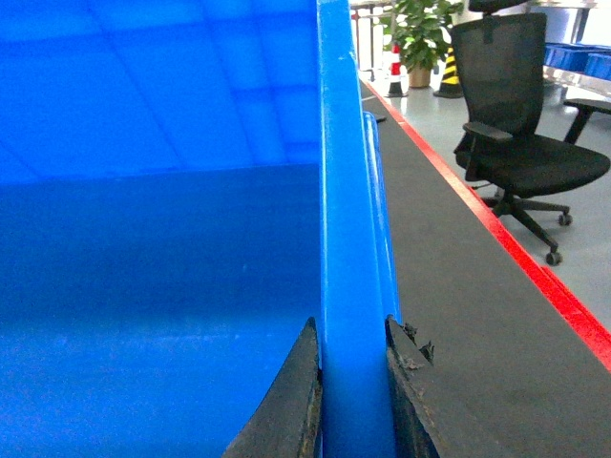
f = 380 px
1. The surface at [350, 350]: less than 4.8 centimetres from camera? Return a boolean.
false
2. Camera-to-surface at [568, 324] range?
47.1 centimetres
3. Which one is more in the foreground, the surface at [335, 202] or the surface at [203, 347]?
the surface at [335, 202]
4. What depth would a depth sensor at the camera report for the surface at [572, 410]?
37.7 centimetres
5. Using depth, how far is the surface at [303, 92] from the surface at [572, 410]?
39.3 centimetres
